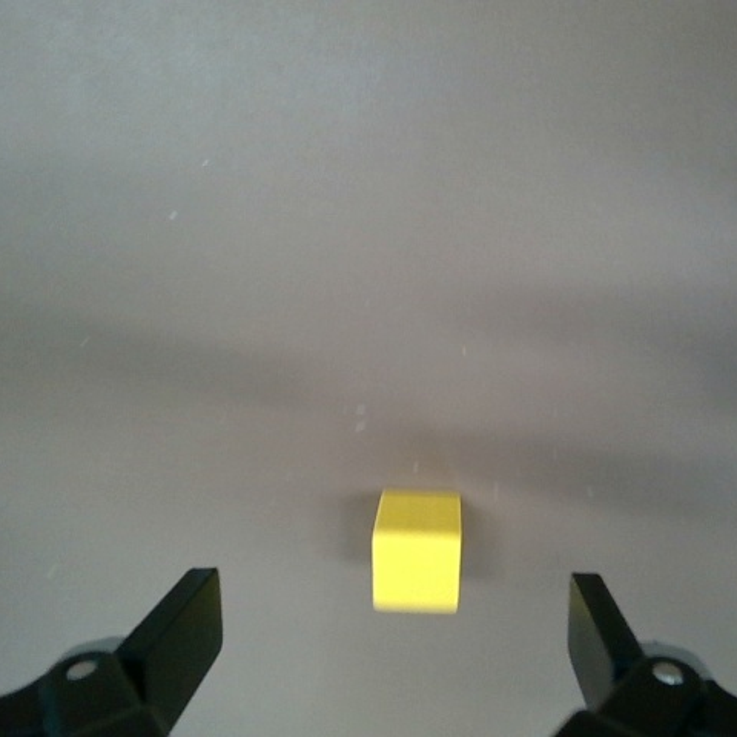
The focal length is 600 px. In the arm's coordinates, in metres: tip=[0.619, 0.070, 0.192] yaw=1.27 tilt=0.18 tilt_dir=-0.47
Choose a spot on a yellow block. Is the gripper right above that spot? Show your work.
Yellow block: pixel (416, 538)
Spot straight below the gripper: (427, 377)
Gap right in the picture ≈ -0.006 m
Gap up in the picture ≈ -0.081 m
Picture right, in the arm's axes = (cos(yaw), sin(yaw)) = (cos(1.27), sin(1.27)) = (0.296, 0.955)
Picture up, in the arm's axes = (-sin(yaw), cos(yaw)) = (-0.955, 0.296)
Move = gap right × picture right + gap up × picture up = -0.006 × (0.296, 0.955) + (-0.081) × (-0.955, 0.296) = (0.076, -0.030) m
New position = tip + move = (0.619, 0.070) + (0.076, -0.030) = (0.695, 0.040) m
Distance to move = √(0.076² + (-0.030)²) = 0.082 m
Lined up (within 0.02 m)? 0.082 ≥ 0.02, so no
